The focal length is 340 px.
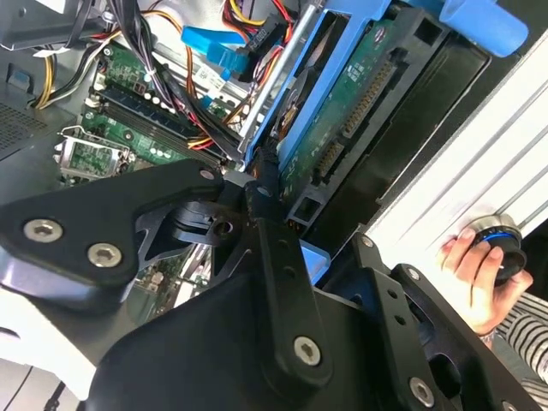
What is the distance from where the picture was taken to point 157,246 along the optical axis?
0.323ft

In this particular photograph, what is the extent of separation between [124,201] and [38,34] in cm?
21.4

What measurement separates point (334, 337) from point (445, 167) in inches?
14.71

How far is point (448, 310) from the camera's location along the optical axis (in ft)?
0.34

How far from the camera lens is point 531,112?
35.7 cm

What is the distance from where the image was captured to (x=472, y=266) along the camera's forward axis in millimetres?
391

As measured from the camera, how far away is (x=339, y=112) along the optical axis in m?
0.11

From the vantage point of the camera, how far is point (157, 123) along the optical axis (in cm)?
34.1

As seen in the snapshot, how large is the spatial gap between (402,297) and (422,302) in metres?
0.02

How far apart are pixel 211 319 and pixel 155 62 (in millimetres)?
262

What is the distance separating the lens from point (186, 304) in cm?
6.9

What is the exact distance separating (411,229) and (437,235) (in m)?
0.04

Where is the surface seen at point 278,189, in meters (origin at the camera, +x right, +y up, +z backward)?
(0.003, 0.006, -0.134)

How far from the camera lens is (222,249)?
109 millimetres

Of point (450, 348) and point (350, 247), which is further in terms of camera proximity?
point (350, 247)

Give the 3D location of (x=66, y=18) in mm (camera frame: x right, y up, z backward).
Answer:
(-149, 134, -242)

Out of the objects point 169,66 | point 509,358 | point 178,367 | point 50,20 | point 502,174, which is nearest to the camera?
point 178,367

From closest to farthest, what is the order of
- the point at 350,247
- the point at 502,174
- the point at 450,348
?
the point at 450,348
the point at 350,247
the point at 502,174

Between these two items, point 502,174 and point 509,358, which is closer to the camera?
point 502,174

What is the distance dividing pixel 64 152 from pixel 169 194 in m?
0.33

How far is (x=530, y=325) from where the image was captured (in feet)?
2.07

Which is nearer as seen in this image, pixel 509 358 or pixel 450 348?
pixel 450 348

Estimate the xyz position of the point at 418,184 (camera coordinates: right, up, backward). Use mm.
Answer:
(174, 23, -404)
